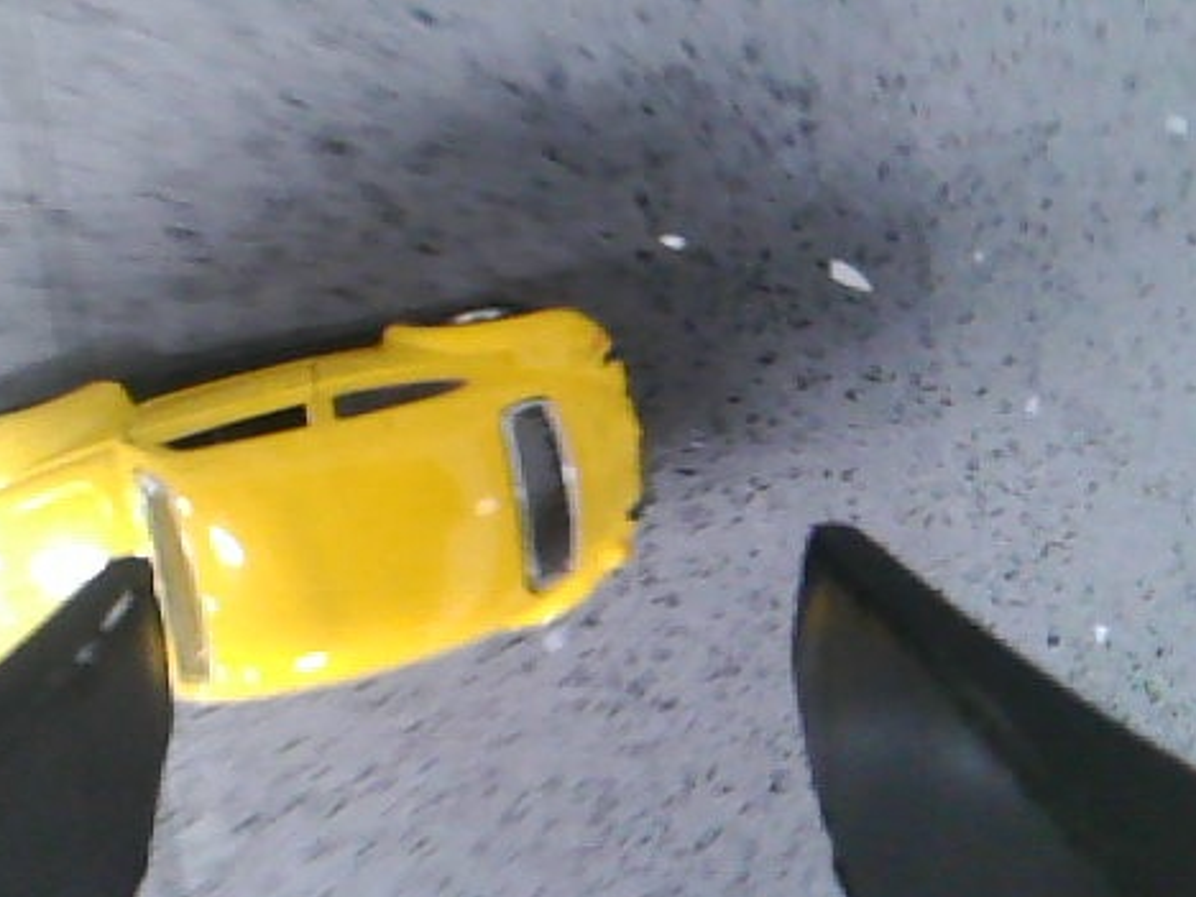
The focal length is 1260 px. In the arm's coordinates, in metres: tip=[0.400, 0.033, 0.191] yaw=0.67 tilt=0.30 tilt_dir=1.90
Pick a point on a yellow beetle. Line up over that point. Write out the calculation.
Yellow beetle: at (346, 514)
Spot straight below the gripper: (464, 519)
Gap right in the image ≈ -0.015 m
Gap up in the image ≈ 0.002 m
Image right, in the arm's axes = (cos(yaw), sin(yaw)) = (cos(0.67), sin(0.67)) = (0.784, 0.621)
Image up, in the arm's axes = (-sin(yaw), cos(yaw)) = (-0.621, 0.784)
Move = gap right · image right + gap up · image up = -0.015 · (0.784, 0.621) + 0.002 · (-0.621, 0.784) = (-0.013, -0.008) m
Goal = tip + move = (0.400, 0.033) + (-0.013, -0.008) = (0.387, 0.025) m
Length of the move = √((-0.013)² + (-0.008)²) = 0.015 m
Lined up before moving (within 0.02 m)? 0.015 < 0.02, so yes
